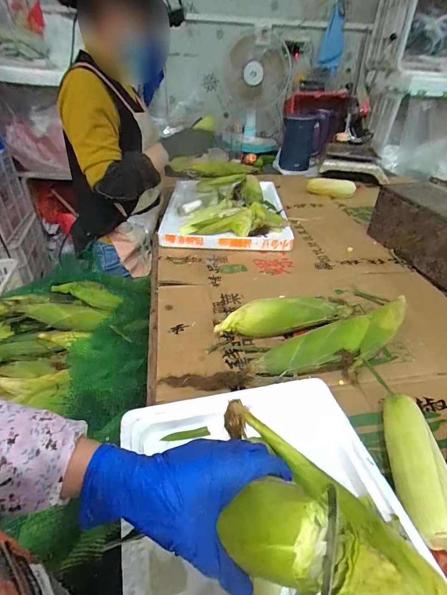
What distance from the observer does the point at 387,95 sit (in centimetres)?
191.3

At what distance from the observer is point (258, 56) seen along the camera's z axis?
1.865 metres

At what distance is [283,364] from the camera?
1.836 feet

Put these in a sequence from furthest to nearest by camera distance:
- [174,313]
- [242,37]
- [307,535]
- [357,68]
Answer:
1. [357,68]
2. [242,37]
3. [174,313]
4. [307,535]

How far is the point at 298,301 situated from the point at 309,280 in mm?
205

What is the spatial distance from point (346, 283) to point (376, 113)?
1.687 m

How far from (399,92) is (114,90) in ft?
5.756

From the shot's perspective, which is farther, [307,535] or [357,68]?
[357,68]

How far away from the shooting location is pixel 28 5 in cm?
117.8

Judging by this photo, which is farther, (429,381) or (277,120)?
(277,120)

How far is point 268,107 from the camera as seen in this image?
2.163m

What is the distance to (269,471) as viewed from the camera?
290 millimetres

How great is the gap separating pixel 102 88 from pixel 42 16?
2.338ft

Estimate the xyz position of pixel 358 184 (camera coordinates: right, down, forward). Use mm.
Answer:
(611, -510, 1534)

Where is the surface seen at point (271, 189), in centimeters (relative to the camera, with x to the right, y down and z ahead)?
(19.0, -43.2, 134.8)

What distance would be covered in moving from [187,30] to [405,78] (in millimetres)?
1175

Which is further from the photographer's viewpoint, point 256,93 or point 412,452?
point 256,93

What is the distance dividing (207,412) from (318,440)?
151 mm

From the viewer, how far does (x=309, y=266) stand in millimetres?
914

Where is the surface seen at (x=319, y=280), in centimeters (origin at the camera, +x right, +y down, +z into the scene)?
(24.2, -4.2, 85.4)

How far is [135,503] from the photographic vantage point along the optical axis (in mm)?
266

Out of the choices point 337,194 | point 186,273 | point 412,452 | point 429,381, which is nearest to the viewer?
point 412,452

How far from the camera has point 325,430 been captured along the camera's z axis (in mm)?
449
